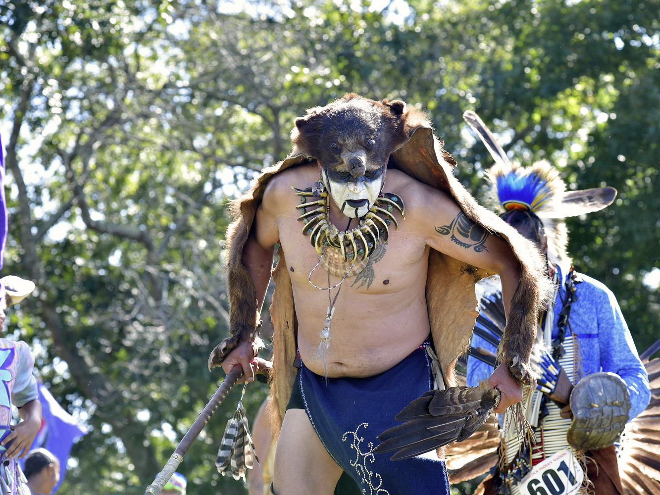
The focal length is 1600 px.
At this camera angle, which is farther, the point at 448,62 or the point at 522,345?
the point at 448,62

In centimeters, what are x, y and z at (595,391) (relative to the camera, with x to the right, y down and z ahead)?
(114, 62, 687)

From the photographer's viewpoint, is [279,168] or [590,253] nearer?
[279,168]

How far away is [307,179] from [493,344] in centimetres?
175

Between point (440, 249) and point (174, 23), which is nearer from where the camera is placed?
point (440, 249)

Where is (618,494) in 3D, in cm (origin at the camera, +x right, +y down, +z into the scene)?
(130, 112, 723)

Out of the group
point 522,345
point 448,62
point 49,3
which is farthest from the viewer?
point 448,62

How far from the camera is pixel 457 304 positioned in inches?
250

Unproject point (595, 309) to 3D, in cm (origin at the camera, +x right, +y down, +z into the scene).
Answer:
(128, 30, 770)

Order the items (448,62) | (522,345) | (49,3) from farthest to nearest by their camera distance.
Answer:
(448,62) → (49,3) → (522,345)

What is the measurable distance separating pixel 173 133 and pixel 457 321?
1784cm

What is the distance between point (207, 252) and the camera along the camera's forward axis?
2314 cm

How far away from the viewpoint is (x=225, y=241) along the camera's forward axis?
7067 mm

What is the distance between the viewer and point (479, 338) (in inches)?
308

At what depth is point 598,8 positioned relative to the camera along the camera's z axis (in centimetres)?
1959

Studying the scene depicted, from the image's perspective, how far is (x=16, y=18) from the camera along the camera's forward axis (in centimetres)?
1732

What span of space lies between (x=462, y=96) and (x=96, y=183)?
8675mm

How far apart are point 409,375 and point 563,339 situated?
1.81m

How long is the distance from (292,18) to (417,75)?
5.97 feet

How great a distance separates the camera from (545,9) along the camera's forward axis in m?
20.6

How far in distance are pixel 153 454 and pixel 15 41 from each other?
33.5 feet

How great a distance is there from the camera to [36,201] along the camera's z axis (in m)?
25.1

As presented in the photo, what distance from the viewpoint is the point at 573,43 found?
776 inches
